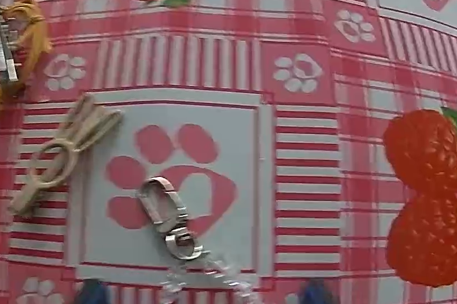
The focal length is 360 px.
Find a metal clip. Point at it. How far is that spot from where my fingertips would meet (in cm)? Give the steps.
Where the fingertips would meet: pixel (206, 293), depth ≈ 12.9 cm
Metal clip: pixel (182, 243), depth ≈ 12.3 cm
Ahead = object depth − fingertip depth = 12.3 − 12.9 = -0.6 cm
Right of the fingertips ≈ -0.8 cm
Down from the fingertips ≈ -2.0 cm
Distance = √(ahead² + right² + down²) = √((-0.6)² + (-0.8)² + (-2.0)²) = 2.2 cm
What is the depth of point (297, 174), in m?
0.127
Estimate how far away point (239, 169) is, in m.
0.128
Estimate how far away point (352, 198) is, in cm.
12.6
